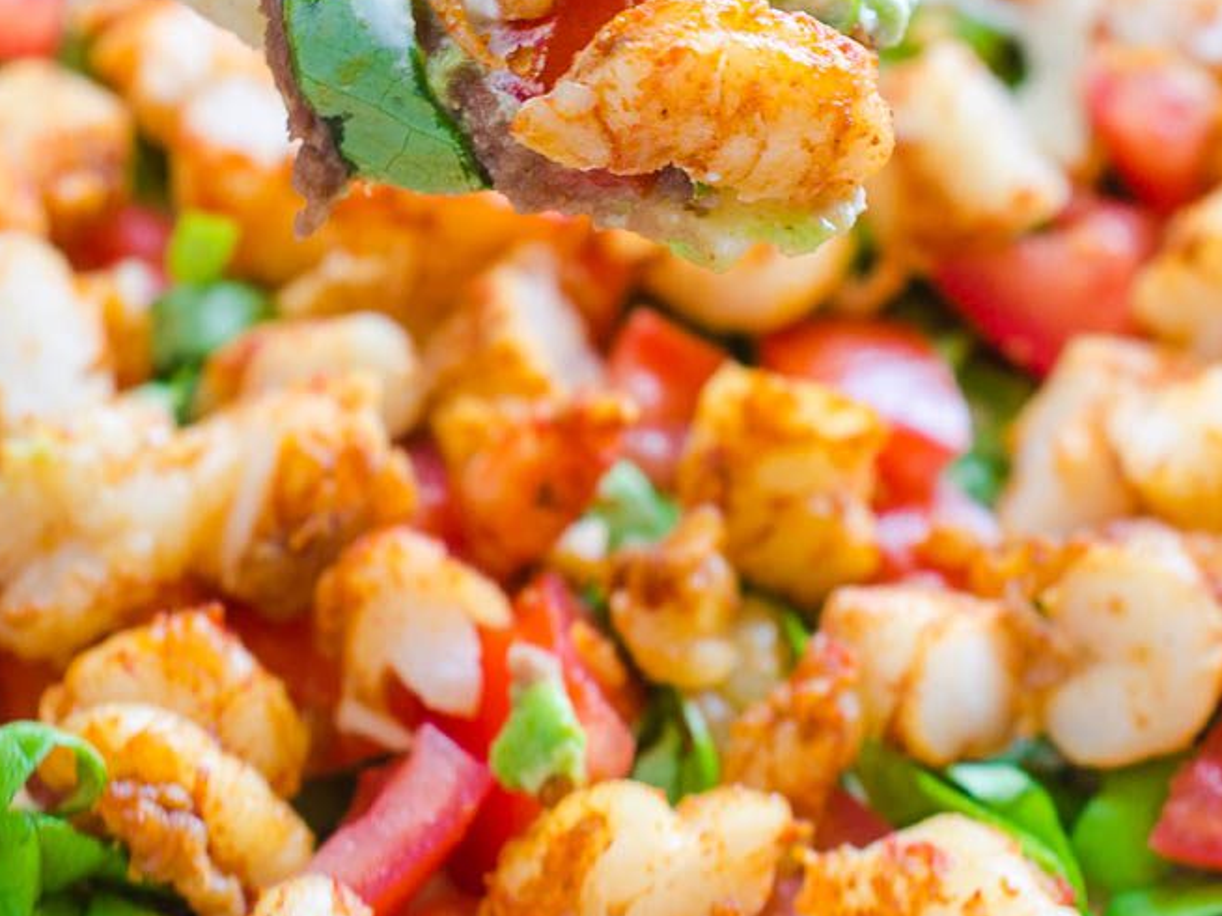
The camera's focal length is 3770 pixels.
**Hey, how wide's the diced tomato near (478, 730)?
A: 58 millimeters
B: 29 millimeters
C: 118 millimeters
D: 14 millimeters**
D: 14 millimeters

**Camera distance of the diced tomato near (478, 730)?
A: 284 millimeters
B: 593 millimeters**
A: 284 millimeters

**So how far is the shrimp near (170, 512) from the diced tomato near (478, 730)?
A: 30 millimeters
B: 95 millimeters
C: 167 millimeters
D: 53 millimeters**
A: 30 millimeters

